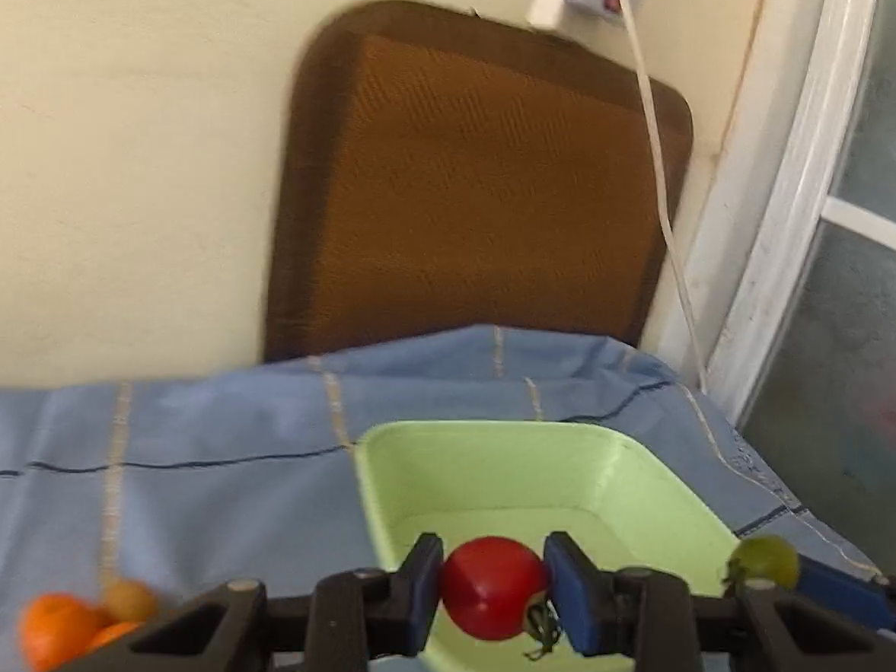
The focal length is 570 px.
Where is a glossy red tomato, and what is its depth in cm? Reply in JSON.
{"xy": [493, 588], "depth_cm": 13.1}
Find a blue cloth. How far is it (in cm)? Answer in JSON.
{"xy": [145, 470], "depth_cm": 28.7}
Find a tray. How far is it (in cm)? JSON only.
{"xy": [511, 463], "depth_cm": 33.4}
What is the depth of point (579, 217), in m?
0.473
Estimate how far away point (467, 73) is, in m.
0.346
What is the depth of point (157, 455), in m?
0.306
